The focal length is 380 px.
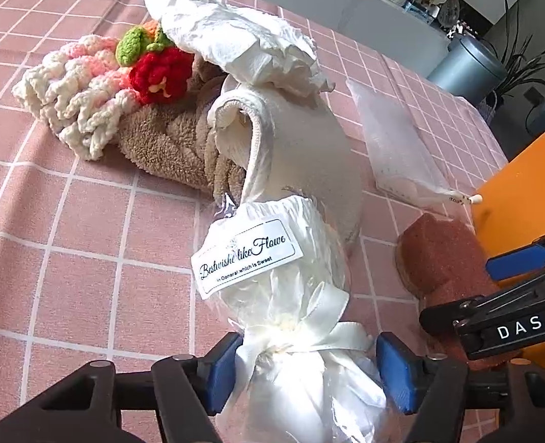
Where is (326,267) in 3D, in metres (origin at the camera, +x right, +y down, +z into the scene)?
(0.019, 0.017, 0.136)

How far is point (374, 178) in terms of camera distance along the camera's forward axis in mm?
311

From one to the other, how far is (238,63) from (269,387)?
13.1cm

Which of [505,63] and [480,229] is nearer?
[480,229]

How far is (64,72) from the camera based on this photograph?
190 millimetres

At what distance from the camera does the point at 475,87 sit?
1352mm

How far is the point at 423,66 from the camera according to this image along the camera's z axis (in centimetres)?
154.2

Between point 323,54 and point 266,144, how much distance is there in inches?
12.77

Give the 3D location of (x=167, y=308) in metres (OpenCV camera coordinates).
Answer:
(-0.052, 0.042, 0.178)

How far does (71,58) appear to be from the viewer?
20.0cm

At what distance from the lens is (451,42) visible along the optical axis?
1424 mm

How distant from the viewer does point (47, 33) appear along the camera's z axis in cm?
25.5

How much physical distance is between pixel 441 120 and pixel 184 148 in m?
0.404

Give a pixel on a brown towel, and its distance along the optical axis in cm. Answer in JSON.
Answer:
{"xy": [169, 145], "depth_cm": 19.8}

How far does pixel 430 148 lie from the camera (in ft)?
1.316

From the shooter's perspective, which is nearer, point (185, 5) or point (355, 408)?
point (355, 408)

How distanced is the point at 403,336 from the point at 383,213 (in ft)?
0.341

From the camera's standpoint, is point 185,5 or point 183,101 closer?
point 185,5
